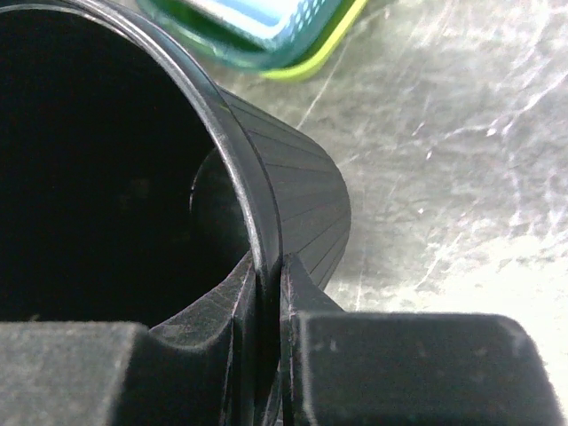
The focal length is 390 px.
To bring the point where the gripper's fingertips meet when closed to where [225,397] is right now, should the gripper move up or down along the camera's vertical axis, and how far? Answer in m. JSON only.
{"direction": "down", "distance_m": 0.017}

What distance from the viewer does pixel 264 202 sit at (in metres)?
0.122

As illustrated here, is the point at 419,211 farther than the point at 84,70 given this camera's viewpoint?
Yes

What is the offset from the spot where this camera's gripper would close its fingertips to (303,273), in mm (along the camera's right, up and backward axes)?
(10, 0, 34)

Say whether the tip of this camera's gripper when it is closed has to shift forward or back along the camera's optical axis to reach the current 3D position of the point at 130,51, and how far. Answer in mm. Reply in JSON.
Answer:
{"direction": "forward", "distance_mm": 29}

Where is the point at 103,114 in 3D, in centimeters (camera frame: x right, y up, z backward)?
(-11.2, 6.2, -23.9)

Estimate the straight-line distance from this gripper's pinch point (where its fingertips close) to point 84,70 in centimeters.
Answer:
14.8

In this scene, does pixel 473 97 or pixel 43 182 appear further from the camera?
pixel 473 97

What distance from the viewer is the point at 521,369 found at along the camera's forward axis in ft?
0.102

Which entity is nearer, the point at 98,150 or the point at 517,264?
the point at 98,150

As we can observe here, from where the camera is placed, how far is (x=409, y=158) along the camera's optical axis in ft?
1.514

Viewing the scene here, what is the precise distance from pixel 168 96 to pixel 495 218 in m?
0.382

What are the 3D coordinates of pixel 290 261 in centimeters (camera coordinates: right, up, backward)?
(0.2, -1.6, -12.7)

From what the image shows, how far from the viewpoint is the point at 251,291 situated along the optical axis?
0.110 meters

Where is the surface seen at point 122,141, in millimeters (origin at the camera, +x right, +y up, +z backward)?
(-110, 49, -263)

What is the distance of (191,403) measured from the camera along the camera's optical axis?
0.055 meters

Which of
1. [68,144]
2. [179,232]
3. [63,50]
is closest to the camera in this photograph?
[63,50]

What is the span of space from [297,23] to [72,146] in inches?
10.20

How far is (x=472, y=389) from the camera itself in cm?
3.0

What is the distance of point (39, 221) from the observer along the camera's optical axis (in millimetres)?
258

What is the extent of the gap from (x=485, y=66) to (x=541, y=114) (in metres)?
0.085

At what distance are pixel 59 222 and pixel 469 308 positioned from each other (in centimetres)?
41.5

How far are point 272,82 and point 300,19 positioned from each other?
0.388 feet

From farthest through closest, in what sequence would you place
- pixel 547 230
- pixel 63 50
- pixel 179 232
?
pixel 547 230
pixel 179 232
pixel 63 50

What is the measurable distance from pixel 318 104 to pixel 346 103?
36 mm

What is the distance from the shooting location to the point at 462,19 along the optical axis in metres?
0.463

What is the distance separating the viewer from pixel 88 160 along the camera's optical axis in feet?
0.851
